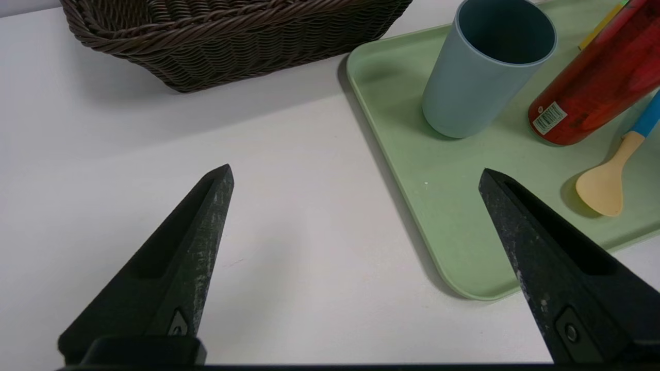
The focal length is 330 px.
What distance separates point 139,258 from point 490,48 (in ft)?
0.97

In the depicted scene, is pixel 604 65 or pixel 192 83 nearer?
pixel 604 65

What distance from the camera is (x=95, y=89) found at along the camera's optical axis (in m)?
0.32

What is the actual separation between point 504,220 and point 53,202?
33.4 centimetres

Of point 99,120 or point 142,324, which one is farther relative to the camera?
point 99,120

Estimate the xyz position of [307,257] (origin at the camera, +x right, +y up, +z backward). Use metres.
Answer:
(-0.017, -0.055, -0.265)

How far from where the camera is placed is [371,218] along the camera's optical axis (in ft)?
0.92

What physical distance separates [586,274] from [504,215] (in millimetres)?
35

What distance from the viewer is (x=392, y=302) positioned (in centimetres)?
25.4

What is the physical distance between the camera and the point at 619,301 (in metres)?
0.07

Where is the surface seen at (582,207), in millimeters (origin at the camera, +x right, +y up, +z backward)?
(222, -17, -288)

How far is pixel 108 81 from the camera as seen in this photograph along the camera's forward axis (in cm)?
32.8

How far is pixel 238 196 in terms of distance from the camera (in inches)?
11.21

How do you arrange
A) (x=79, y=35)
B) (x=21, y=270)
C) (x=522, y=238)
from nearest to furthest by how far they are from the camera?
(x=522, y=238) < (x=79, y=35) < (x=21, y=270)

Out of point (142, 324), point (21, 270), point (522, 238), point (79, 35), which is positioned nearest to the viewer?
point (142, 324)

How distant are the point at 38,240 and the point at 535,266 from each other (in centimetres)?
33.8

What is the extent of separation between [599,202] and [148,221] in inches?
14.99

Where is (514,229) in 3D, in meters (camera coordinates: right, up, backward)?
(0.057, -0.013, -0.101)

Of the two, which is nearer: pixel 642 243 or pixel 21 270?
pixel 21 270

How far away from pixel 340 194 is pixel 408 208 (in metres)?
0.06

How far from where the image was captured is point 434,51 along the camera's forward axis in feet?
1.17

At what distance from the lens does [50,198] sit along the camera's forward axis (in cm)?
27.7

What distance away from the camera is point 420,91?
333 millimetres
